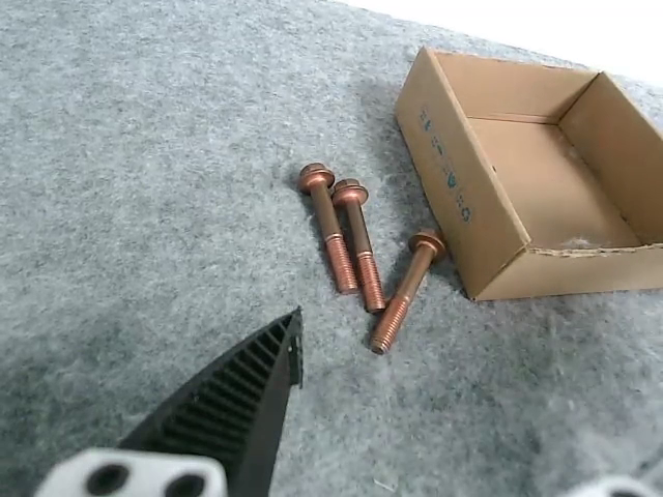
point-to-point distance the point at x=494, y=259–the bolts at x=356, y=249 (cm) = 7
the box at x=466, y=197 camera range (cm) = 25
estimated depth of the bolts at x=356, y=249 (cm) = 24
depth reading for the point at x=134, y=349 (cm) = 19
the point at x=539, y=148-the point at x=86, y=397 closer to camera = point at x=86, y=397
